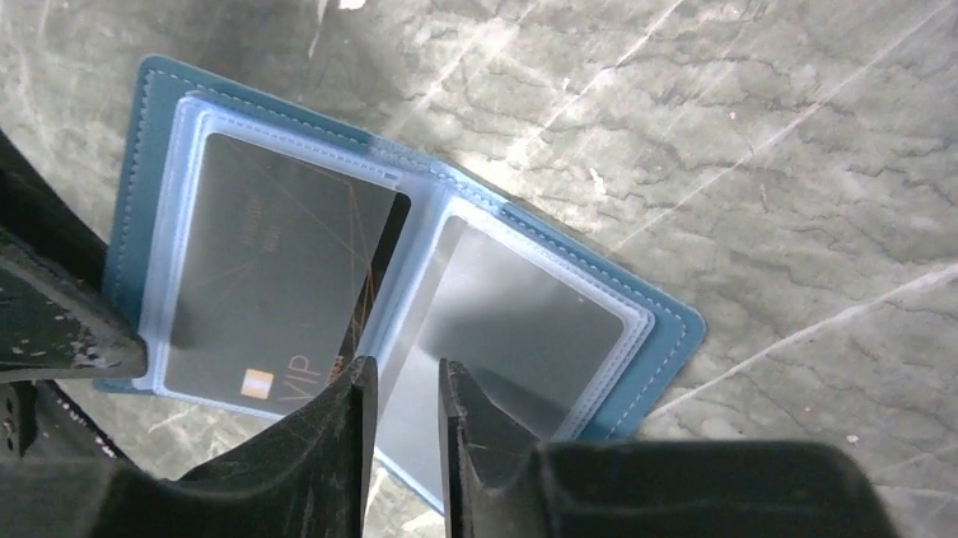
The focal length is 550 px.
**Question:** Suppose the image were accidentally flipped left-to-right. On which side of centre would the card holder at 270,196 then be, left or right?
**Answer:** right

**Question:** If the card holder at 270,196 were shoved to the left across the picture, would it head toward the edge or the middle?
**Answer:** the edge

